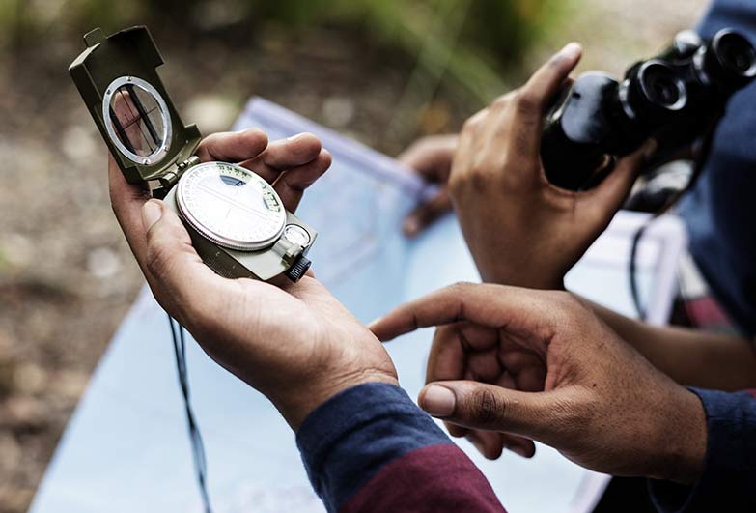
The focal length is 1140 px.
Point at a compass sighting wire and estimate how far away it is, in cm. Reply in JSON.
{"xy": [132, 122], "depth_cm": 47.6}
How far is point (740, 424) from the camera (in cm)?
52.2
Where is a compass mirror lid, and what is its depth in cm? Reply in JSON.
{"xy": [132, 103], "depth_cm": 47.9}
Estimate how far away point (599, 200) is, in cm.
56.3
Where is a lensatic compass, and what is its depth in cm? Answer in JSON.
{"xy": [175, 169], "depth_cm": 48.6}
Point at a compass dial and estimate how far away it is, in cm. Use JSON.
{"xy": [231, 206], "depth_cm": 47.6}
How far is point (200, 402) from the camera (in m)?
0.649
